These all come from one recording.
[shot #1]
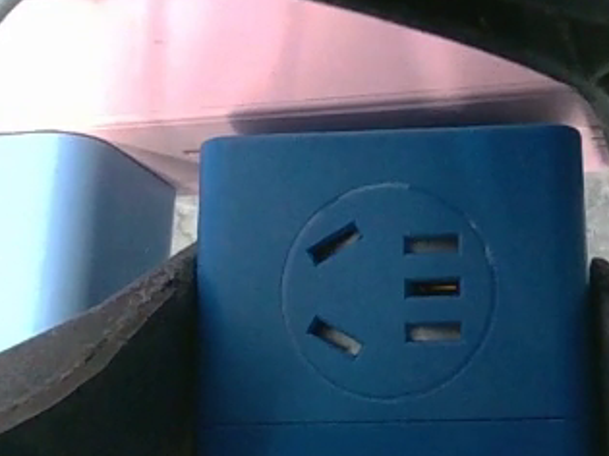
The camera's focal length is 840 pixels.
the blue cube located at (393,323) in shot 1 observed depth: 0.12 m.
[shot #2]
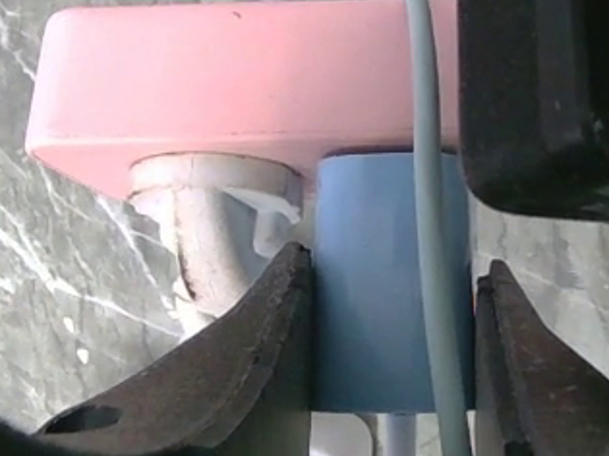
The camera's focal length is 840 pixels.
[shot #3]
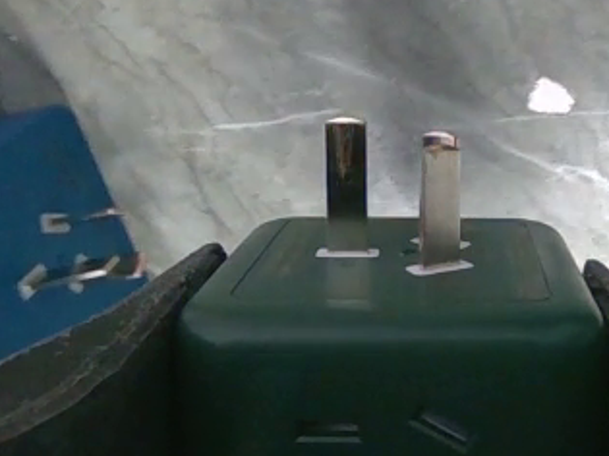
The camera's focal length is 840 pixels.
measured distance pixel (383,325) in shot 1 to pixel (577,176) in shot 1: 0.04 m.
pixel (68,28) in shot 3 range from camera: 0.21 m.
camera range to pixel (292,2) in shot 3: 0.19 m.
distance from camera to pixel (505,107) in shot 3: 0.18 m.
